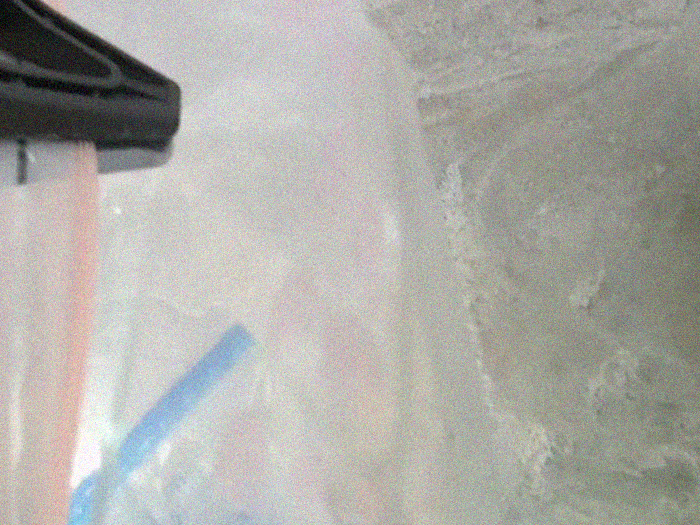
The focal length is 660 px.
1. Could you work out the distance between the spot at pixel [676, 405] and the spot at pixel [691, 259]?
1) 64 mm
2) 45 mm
1
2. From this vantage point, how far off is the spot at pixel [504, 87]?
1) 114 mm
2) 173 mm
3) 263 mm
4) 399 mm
4
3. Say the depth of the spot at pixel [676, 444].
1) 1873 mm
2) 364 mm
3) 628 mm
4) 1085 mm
2
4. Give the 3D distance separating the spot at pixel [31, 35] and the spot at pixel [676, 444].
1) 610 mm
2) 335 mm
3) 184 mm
2
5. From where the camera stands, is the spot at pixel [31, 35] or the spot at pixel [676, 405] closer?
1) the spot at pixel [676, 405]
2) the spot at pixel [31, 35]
2
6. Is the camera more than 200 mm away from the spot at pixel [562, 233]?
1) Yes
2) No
1
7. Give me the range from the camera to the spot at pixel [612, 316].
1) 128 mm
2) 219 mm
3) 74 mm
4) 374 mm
4
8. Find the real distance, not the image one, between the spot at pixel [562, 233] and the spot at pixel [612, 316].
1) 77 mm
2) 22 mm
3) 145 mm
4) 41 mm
4
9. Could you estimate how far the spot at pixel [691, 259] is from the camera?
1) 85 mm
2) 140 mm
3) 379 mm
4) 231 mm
3
